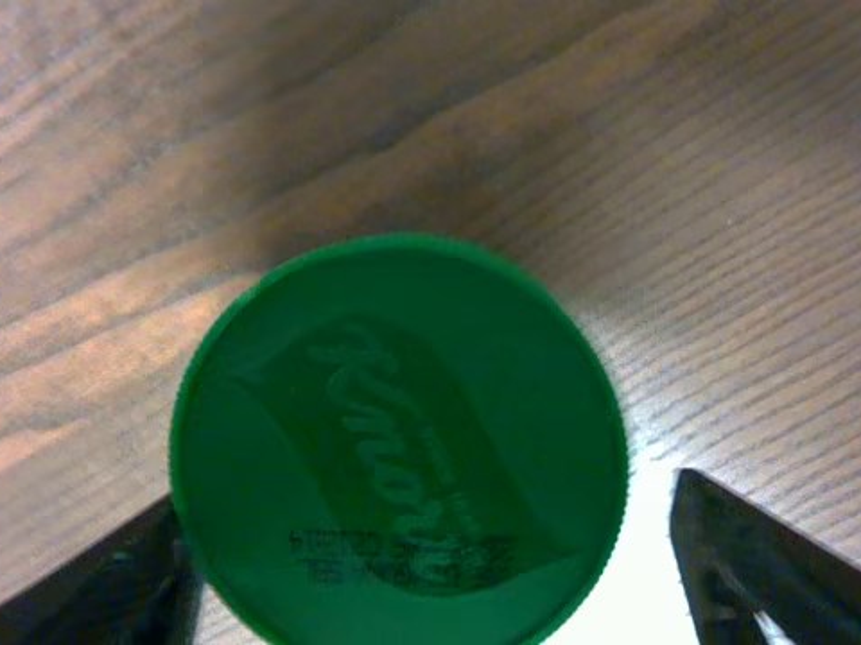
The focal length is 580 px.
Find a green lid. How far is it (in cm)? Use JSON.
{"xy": [399, 454], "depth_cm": 7.8}
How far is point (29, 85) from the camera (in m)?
0.163
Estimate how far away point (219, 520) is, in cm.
8.3
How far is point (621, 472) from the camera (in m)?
0.079
